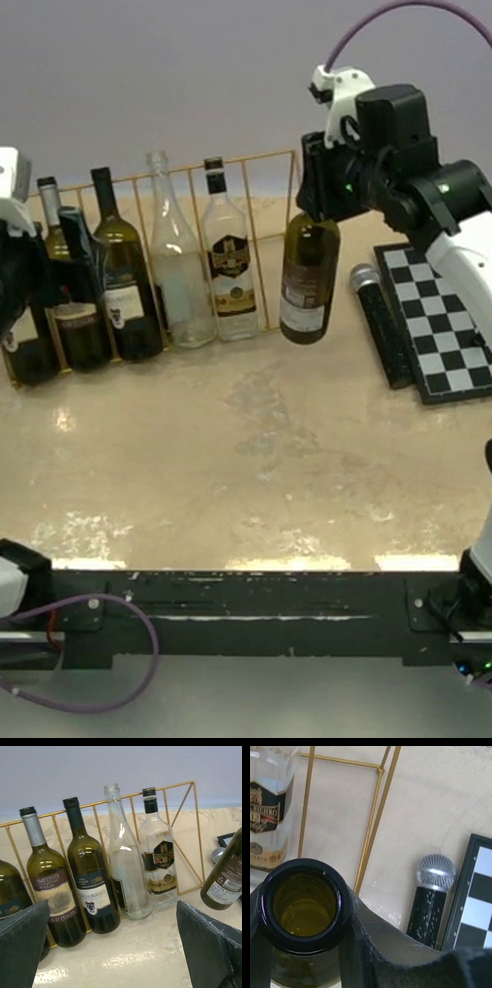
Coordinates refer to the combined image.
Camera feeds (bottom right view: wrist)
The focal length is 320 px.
For this image, determine the depth of the black microphone at pixel (430, 890). Round it. Use a full sentence. -> The black microphone at pixel (430, 890) is at a depth of 43 cm.
What's the camera's distance to pixel (419, 830)? Round it. Use a full sentence. -> Looking through the camera, pixel (419, 830) is about 48 cm away.
the depth at pixel (259, 762)? Round it. Use a full sentence. -> The estimated depth of pixel (259, 762) from the camera is 29 cm.
